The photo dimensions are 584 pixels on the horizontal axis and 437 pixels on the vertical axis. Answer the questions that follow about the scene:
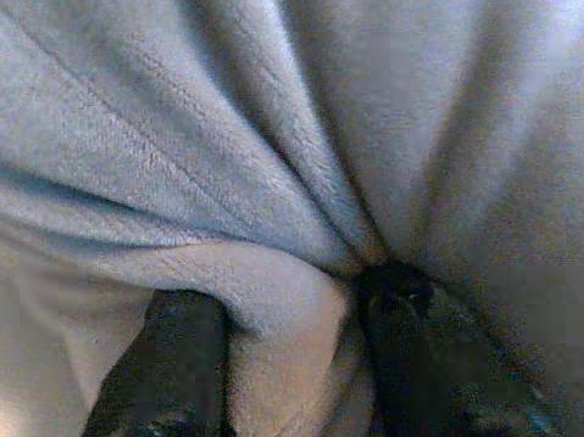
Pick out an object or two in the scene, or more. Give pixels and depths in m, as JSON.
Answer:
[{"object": "grey fabric", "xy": [266, 136], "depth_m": 0.074}]

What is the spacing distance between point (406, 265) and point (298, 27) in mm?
43

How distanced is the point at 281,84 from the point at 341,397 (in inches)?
1.99

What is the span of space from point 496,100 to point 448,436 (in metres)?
0.04

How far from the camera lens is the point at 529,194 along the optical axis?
0.07 m

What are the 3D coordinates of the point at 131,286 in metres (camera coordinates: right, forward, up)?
(-0.027, 0.080, -0.011)

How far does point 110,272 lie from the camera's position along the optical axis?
75 mm

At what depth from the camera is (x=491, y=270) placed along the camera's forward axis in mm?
77

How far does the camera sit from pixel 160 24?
63 millimetres

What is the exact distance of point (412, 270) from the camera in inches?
3.34

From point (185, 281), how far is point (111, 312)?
19mm

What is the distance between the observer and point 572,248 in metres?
0.07

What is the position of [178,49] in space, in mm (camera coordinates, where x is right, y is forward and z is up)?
(-15, 64, 22)

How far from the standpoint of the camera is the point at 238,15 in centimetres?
6.4

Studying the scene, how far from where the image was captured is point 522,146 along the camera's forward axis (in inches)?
2.69
